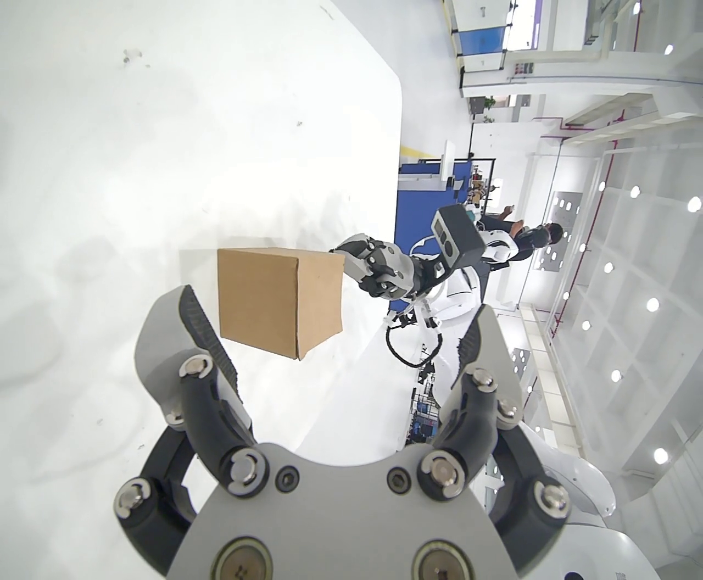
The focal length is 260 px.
the point at 232,29 distance from lens (m): 0.19
the point at 407,171–the carton at 274,297 distance (m): 3.18
distance camera to the point at 463,135 (m): 5.93
the carton at 274,297 depth value (m): 0.20
depth to the point at 407,171 (m): 2.93
